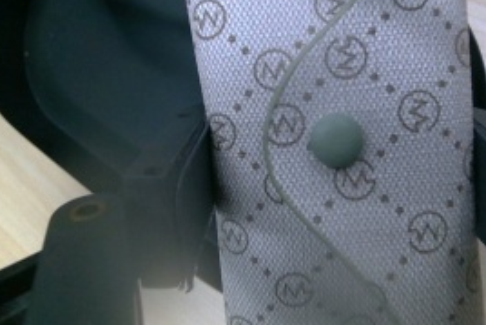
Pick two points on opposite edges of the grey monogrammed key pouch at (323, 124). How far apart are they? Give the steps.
True span: about 5.2 cm
Edge pixels: (213, 133), (469, 114)
Span in pixels = sqrt((469 - 213)^2 + (133 - 114)^2) = 257 px
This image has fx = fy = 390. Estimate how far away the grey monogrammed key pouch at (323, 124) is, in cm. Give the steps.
Distance = focal length * true span / span in pixels = 390 * 5.2 / 257 = 7.9 cm
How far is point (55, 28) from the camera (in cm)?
25.3
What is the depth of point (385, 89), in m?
0.07
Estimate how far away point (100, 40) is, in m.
0.23
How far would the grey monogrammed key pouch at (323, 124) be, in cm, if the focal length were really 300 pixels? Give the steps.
Distance = focal length * true span / span in pixels = 300 * 5.2 / 257 = 6.1 cm
